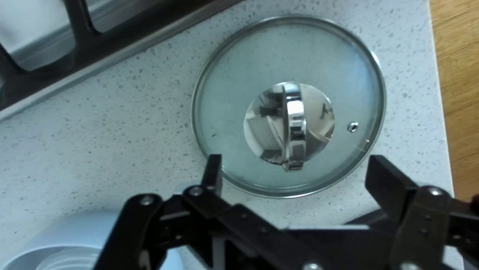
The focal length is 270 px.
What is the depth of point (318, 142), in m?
0.265
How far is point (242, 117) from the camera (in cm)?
25.7
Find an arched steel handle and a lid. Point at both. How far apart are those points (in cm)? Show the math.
Arched steel handle: at (295, 124), depth ≈ 19.7 cm
Lid: at (269, 116), depth ≈ 25.5 cm
Gap across the image ≈ 1.6 cm
Depth gap = 25.5 - 19.7 = 5.8 cm
Total distance = sqrt(gap across the image^2 + depth gap^2) = sqrt(1.6^2 + 5.8^2) = 6.0 cm
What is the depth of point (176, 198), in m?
0.119
